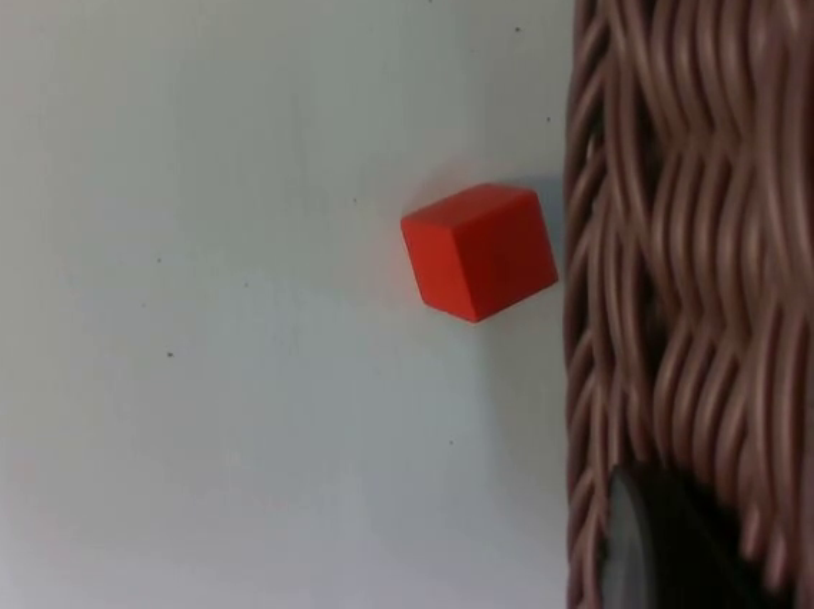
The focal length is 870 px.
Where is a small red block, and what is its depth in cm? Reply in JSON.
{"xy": [478, 252], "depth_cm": 23.5}
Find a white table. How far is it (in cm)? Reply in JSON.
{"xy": [185, 279], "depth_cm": 23.2}
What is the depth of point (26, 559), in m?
0.23
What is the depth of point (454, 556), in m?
0.28
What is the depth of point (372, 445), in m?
0.26
